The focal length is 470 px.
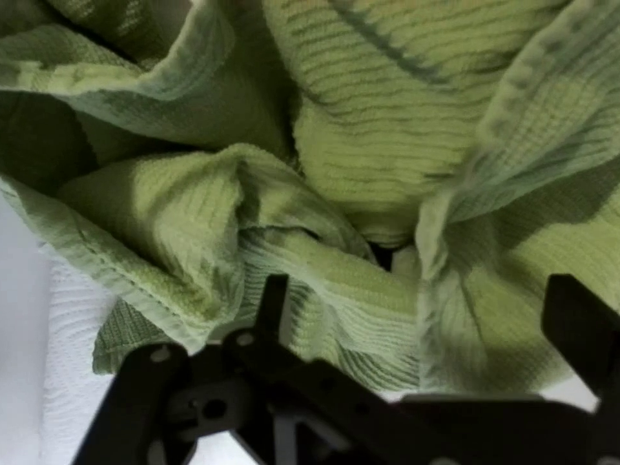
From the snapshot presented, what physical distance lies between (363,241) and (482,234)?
44 mm

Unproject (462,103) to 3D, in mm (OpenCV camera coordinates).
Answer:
(46, -39, 143)

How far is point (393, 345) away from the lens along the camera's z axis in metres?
0.176

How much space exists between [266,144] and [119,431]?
12.0 cm

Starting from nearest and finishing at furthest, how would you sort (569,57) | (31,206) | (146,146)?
(569,57) < (31,206) < (146,146)

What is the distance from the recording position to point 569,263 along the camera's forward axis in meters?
0.170

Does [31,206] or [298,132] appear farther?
[298,132]

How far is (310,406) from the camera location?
0.279 ft

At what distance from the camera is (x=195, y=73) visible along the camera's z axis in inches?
5.55

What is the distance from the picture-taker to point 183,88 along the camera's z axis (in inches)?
5.58

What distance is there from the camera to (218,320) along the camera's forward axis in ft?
0.550

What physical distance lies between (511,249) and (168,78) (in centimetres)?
13.1

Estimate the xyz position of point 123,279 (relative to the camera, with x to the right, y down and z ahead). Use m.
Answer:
(-0.065, 0.016, 0.167)

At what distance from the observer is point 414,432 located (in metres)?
0.075

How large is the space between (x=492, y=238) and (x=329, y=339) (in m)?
0.087

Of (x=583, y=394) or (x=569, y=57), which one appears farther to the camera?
(x=583, y=394)

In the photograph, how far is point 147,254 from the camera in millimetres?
166

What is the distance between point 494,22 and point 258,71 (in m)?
0.081

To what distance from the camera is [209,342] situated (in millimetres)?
123

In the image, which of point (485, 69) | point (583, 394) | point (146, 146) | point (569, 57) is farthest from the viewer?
point (583, 394)

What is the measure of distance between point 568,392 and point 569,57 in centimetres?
25.9

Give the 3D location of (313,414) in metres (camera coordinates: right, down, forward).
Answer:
(0.001, 0.032, 0.084)

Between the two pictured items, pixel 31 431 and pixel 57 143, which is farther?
pixel 31 431
